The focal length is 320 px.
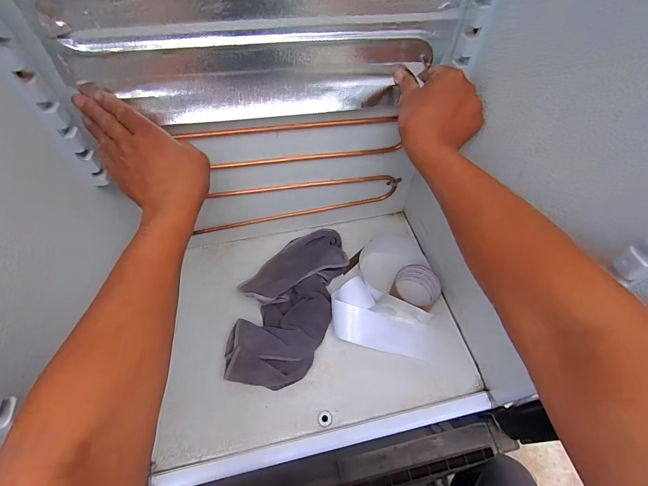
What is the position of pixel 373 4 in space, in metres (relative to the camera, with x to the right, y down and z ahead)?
(0.059, -0.282, 0.381)

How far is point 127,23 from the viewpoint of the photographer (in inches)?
13.56

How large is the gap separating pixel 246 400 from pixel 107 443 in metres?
0.318

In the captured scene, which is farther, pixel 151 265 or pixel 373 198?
pixel 373 198

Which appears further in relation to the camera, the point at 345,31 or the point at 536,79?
the point at 345,31

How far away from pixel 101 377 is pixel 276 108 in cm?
36.9

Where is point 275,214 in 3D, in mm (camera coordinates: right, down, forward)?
(-98, -57, 654)

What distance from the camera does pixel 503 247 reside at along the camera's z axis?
0.873 ft

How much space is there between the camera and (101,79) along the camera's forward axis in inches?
14.94

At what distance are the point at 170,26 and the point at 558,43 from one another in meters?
0.396

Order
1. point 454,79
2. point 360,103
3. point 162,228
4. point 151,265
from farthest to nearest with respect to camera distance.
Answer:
1. point 360,103
2. point 454,79
3. point 162,228
4. point 151,265

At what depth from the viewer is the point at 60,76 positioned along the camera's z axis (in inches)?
14.58

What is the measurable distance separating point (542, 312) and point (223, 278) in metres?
0.528

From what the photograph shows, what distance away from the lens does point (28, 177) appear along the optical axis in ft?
1.036

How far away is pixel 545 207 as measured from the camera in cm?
34.7

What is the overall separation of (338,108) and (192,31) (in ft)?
0.662

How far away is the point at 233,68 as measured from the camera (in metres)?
0.398

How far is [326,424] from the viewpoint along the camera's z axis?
1.610ft

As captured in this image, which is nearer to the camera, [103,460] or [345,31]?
[103,460]

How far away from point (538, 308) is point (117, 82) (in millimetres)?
496

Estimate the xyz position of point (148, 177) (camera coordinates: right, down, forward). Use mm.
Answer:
(-199, -74, 365)

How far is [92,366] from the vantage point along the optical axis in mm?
224

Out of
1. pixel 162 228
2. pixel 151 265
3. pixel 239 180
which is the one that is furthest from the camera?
pixel 239 180
